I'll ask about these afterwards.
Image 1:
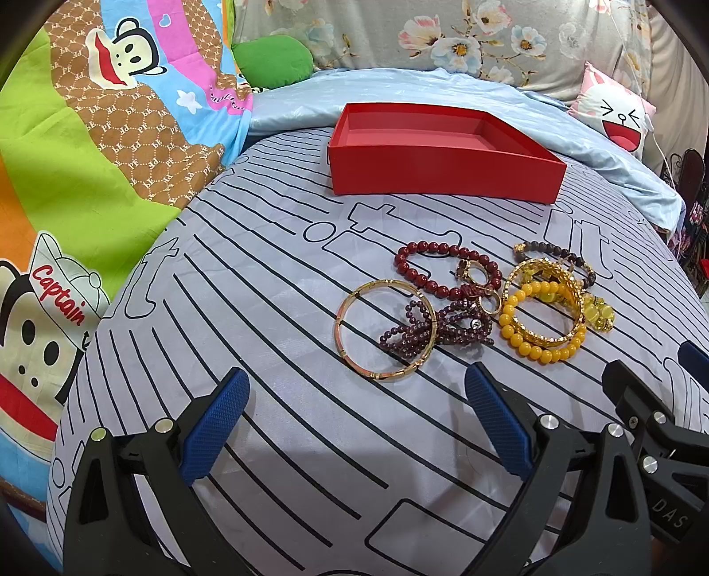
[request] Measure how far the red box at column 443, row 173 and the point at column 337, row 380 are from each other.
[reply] Approximately 194 mm
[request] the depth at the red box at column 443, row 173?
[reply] Approximately 219 mm
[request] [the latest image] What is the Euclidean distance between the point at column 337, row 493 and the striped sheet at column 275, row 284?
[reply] Approximately 129 mm
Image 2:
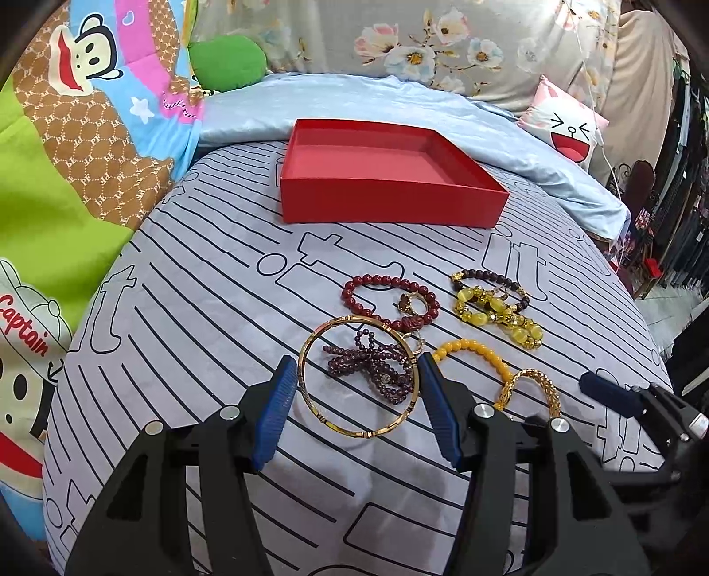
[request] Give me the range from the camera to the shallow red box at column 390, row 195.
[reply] Approximately 242 mm
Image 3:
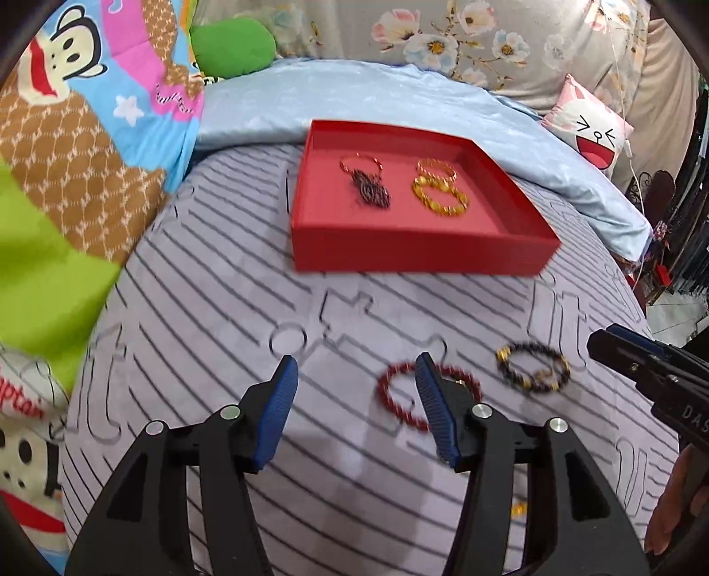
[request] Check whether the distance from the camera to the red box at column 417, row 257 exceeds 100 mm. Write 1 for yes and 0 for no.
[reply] 1
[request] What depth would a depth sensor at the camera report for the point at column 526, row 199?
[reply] Approximately 243 mm
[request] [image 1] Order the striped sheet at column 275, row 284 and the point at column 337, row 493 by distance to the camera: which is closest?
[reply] The point at column 337, row 493
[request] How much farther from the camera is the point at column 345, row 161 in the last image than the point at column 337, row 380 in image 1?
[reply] 202 mm
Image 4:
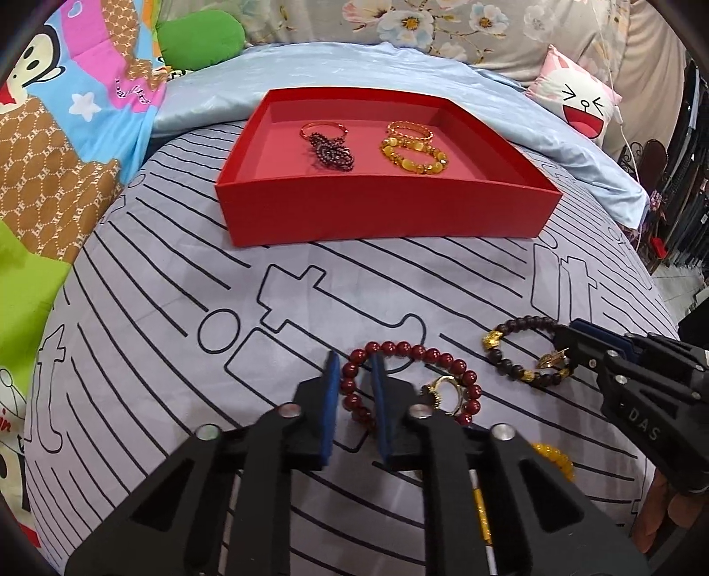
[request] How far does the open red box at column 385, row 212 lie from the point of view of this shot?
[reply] Approximately 156 mm
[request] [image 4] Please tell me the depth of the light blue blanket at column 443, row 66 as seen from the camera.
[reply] Approximately 658 mm
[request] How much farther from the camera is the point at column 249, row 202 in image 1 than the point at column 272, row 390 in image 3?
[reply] 158 mm
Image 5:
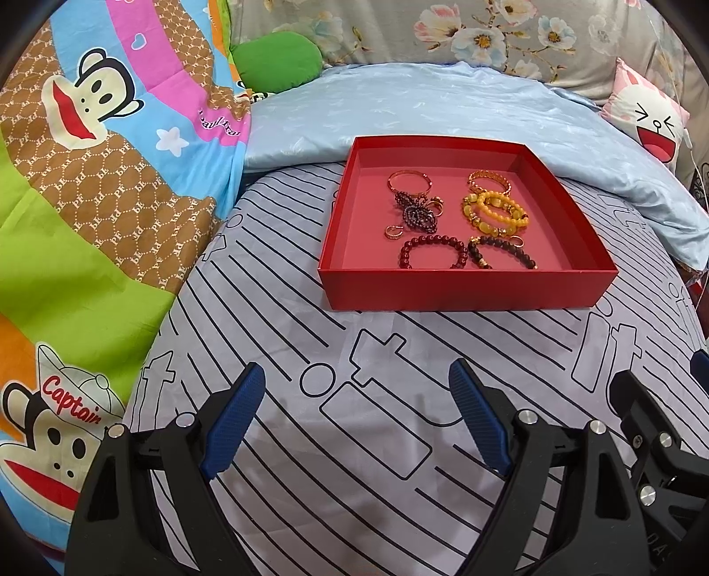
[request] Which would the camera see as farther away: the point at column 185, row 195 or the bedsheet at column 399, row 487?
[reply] The point at column 185, row 195
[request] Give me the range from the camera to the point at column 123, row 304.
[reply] Approximately 226 mm
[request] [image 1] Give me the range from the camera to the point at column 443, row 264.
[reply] Approximately 178 mm
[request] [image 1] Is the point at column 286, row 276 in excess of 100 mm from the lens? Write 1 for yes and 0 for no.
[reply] 1
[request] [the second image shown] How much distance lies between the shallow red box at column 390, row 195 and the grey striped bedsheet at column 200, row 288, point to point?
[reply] Approximately 185 mm
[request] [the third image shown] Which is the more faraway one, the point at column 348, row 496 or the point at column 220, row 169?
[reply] The point at column 220, row 169
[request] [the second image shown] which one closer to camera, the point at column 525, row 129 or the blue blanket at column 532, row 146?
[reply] The blue blanket at column 532, row 146
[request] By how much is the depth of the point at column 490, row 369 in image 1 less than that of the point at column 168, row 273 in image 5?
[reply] 140 mm
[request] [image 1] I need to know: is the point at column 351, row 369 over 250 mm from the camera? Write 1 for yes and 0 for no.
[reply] 0
